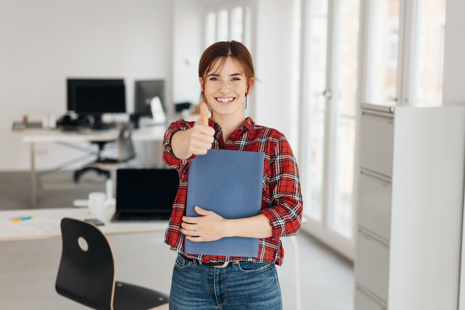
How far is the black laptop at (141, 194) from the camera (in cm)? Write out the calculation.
Opposite edges: (116, 188), (178, 188)
Physical span across the line of sight ≈ 34.2 cm
Span in pixels = 178 - 116 = 62 px
Focal length ≈ 490 px
Distance from the camera = focal length × physical span / span in pixels = 490 × 34.2 / 62 = 270.3 cm
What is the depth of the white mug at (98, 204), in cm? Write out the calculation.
Opposite edges: (97, 191), (97, 216)
Physical span across the line of sight ≈ 13.7 cm
Span in pixels = 216 - 191 = 25 px
Distance from the camera = focal length × physical span / span in pixels = 490 × 13.7 / 25 = 268.5 cm
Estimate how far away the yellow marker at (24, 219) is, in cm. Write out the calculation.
Opposite edges: (11, 221), (33, 216)
Physical span across the line of sight ≈ 12.6 cm
Span in pixels = √((33 - 11)² + (221 - 216)²) = 23 px
Distance from the camera = focal length × physical span / span in pixels = 490 × 12.6 / 23 = 268.4 cm
